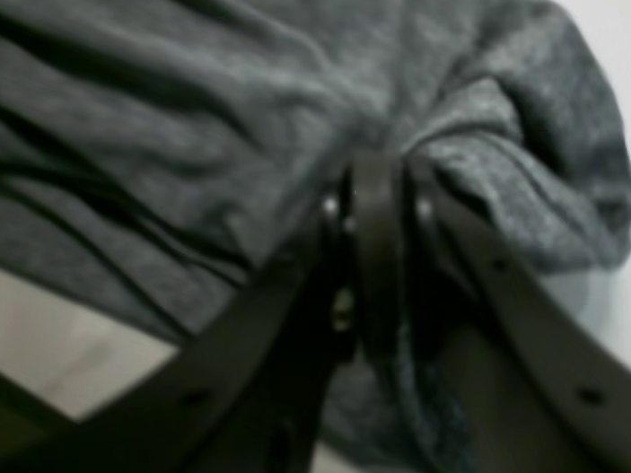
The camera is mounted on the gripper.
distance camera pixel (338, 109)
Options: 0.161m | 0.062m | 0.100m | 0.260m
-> 0.161m
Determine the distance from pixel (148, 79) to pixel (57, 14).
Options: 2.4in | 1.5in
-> 1.5in
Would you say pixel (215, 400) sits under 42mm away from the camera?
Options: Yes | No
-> No
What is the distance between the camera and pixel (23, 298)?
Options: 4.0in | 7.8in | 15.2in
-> 7.8in
